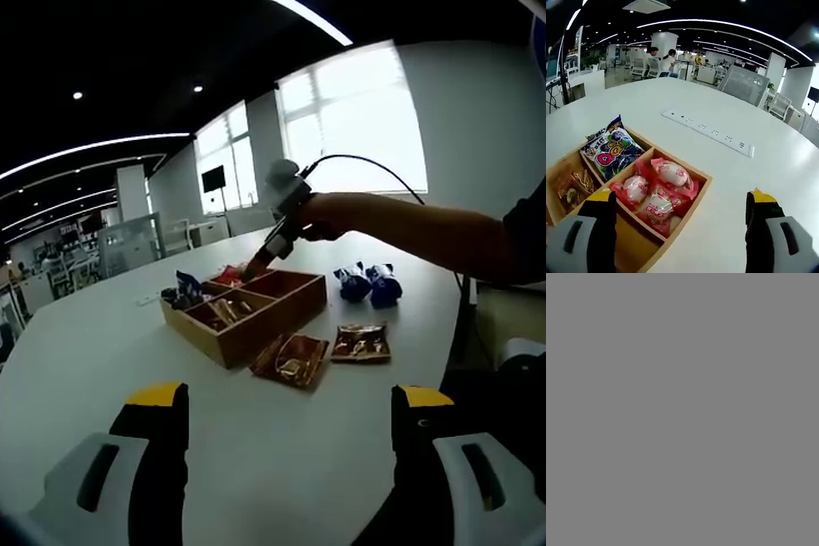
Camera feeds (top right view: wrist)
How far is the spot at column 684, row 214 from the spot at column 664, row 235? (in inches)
around 1.5 inches

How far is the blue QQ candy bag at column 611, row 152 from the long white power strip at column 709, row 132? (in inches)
around 10.0 inches

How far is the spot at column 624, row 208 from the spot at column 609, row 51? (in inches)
around 245.2 inches

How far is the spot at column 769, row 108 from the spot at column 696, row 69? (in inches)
around 142.1 inches

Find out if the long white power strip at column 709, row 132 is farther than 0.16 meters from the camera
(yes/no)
yes

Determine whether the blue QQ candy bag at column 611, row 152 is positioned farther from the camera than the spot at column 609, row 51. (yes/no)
no

